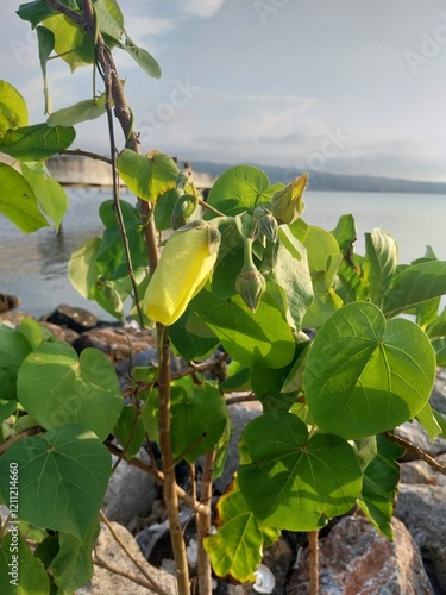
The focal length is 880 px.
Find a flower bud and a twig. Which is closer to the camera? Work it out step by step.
Flower bud: pixel (181, 271), depth ≈ 61.3 cm
Twig: pixel (121, 571), depth ≈ 92.5 cm
Comparison: 61.3 < 92.5
Answer: flower bud
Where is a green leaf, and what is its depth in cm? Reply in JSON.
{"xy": [368, 371], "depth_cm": 69.5}
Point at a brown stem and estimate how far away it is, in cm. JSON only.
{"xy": [158, 477], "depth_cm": 86.4}
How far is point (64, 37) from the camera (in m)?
0.802
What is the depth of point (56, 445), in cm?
71.8
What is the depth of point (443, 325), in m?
0.819
